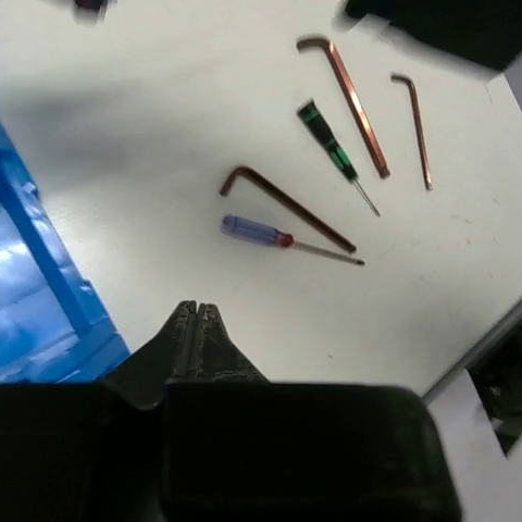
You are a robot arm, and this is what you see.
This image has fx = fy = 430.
Input: right of the claw: the stubby green-handled screwdriver located at (310, 114)? (yes/no)
Output: Yes
Input: Lateral shift needed to align the end effector with the hex key located at (241, 171)?
Output: Right: 3.1 centimetres
Input: Would the hand remain short of the hex key located at (241, 171) following a 58 centimetres forward move along its axis? (yes/no)
Output: No
